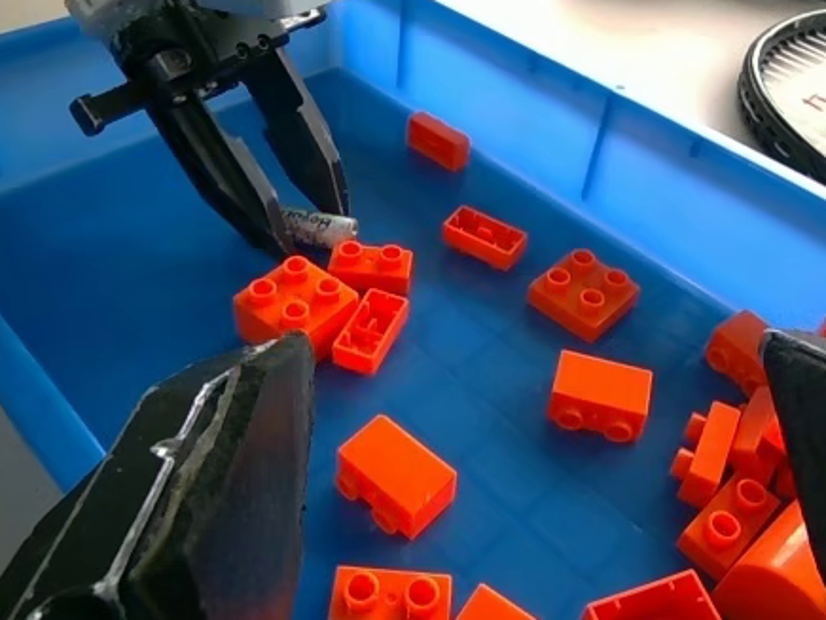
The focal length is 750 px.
Not the length, the width: how wide is the orange brick seen at (391,473) (inches)? -> approx. 0.8in
What's the span of the orange brick seen at (391,473) along its longest direction (inches)? -> approx. 1.3in
What distance separates the orange brick seen at (391,473) from the camera (inches)? -> approx. 8.2in
